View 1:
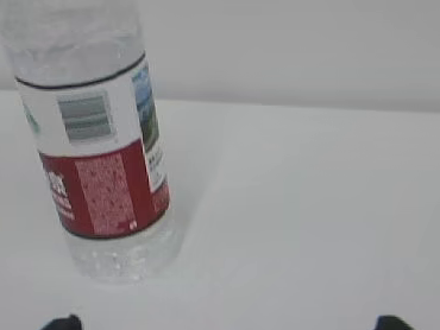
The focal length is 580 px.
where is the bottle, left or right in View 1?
left
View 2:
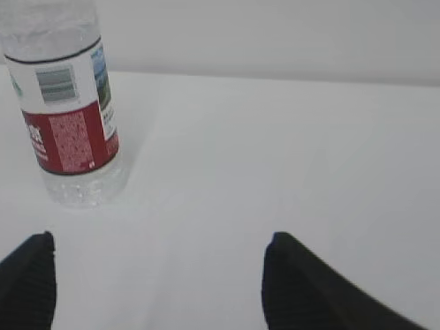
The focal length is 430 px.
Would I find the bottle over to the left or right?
left
